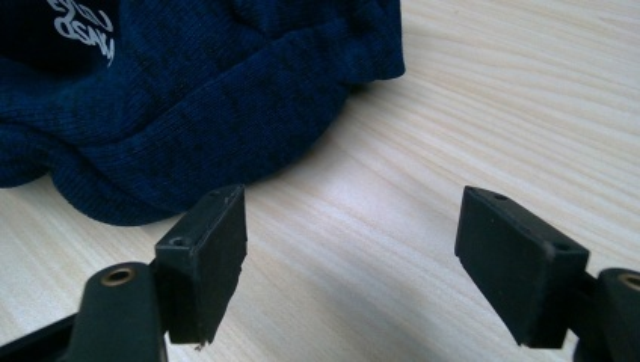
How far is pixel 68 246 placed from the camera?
15.2 cm

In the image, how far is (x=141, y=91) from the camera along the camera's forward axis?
128mm

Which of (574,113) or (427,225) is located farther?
(574,113)

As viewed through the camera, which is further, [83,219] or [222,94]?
[83,219]

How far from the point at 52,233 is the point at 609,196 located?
0.849 ft

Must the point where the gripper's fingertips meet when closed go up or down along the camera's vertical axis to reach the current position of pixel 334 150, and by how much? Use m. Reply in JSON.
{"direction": "up", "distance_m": 0.022}

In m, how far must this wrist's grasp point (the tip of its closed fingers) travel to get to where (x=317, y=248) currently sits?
0.040

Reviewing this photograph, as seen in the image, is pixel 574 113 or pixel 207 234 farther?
pixel 574 113

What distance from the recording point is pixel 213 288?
7.1cm

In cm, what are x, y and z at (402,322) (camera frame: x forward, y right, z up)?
(12.7, 3.2, -5.5)

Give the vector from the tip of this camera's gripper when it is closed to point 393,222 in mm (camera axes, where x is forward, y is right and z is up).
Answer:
(35, 24, -12)

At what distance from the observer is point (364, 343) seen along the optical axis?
12.4 cm

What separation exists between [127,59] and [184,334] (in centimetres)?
11.2

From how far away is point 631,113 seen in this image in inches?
6.61

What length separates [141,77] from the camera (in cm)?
12.8

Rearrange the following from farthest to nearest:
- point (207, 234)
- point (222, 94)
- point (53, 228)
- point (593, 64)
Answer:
point (593, 64)
point (53, 228)
point (222, 94)
point (207, 234)

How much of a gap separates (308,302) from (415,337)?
0.043 m

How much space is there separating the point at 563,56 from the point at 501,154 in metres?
0.086

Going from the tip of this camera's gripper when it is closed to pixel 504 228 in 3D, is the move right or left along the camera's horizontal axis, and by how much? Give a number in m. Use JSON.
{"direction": "right", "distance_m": 0.036}

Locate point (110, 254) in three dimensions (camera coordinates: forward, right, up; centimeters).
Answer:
(14.8, -9.5, -3.3)

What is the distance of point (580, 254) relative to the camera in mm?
65

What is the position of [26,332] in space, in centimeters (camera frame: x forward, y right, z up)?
(13.4, -12.0, -6.2)

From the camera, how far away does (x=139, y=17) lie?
5.02 inches

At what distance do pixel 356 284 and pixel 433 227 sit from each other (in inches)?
1.69

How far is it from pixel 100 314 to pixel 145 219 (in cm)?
10.3

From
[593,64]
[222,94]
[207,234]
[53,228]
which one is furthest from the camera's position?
[593,64]

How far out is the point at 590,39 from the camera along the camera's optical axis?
0.197m
